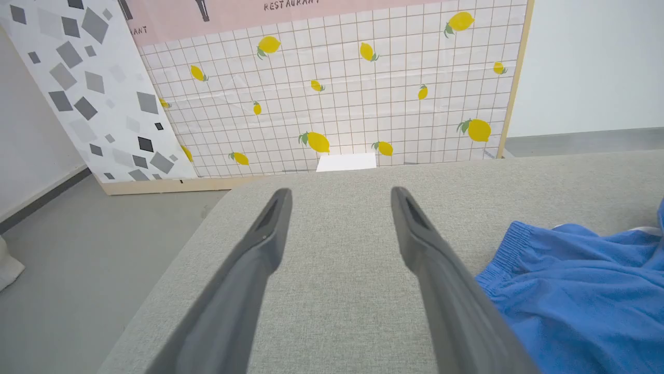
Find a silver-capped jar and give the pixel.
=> I'd need a view that shows the silver-capped jar, and this one doesn't.
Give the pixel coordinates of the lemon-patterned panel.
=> x=336, y=88
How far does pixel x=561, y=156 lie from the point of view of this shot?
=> 16.8 in
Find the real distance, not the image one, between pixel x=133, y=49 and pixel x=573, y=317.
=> 47.2 in
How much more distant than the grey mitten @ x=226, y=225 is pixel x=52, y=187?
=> I don't see the grey mitten anywhere in the frame.
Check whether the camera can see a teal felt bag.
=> no
